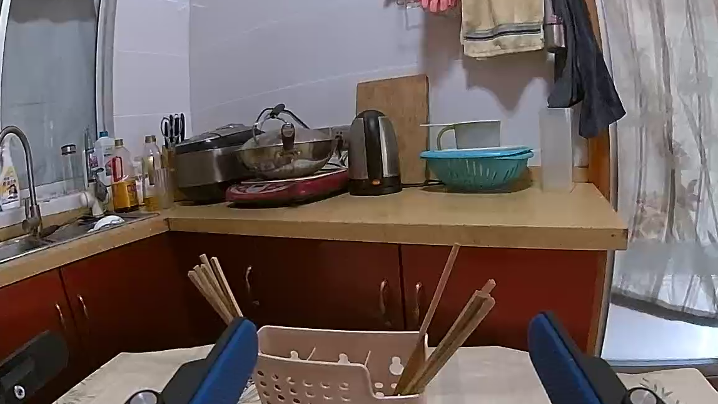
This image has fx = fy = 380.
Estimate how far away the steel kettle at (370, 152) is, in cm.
103.9
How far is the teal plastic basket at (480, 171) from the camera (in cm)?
99.4
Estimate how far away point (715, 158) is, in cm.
98.7
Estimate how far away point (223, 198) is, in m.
1.152
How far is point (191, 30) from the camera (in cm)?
157.0
